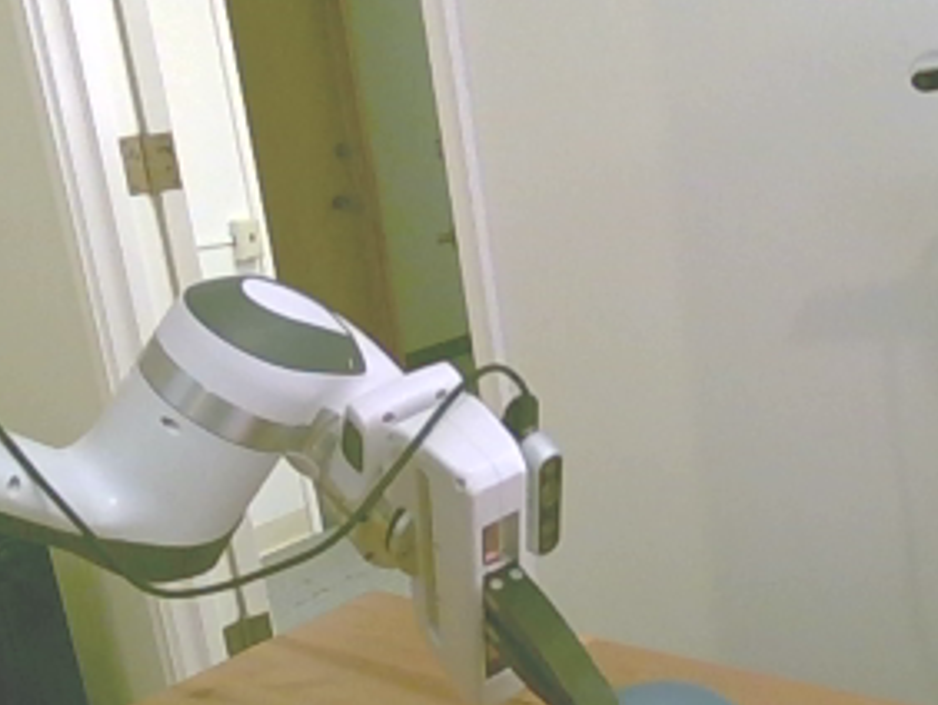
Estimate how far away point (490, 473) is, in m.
0.631
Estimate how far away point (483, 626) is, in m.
0.705
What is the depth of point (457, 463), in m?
0.627
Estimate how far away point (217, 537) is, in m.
0.728
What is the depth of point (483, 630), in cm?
70.7
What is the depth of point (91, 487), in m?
0.691
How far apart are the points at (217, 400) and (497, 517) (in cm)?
16.0
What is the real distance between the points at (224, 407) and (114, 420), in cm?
6.8
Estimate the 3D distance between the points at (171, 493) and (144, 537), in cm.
2.9
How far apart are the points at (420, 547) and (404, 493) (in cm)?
4.3
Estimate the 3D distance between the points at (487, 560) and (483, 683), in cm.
9.9
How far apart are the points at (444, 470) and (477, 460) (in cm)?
1.7
